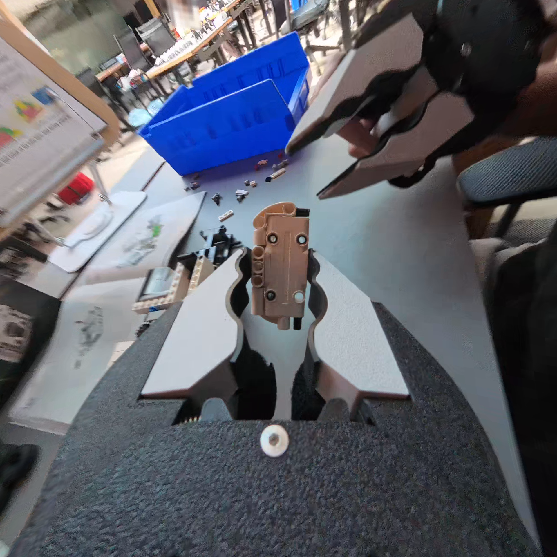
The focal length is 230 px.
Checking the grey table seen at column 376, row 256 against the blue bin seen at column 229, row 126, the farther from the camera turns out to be the blue bin.
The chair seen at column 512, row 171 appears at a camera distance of 0.277 meters.
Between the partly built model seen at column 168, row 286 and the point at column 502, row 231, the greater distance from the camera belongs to the point at column 502, row 231.
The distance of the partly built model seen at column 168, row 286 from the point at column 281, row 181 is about 0.234 meters.
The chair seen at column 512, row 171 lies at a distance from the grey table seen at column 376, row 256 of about 0.215 meters.
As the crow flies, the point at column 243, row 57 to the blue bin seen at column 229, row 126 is 0.206 meters.
